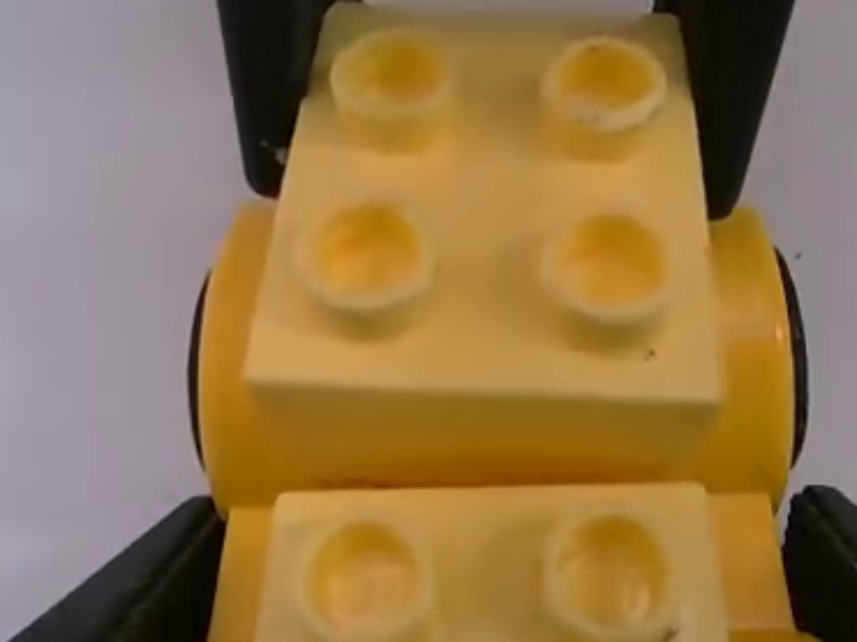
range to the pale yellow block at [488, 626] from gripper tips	38 millimetres
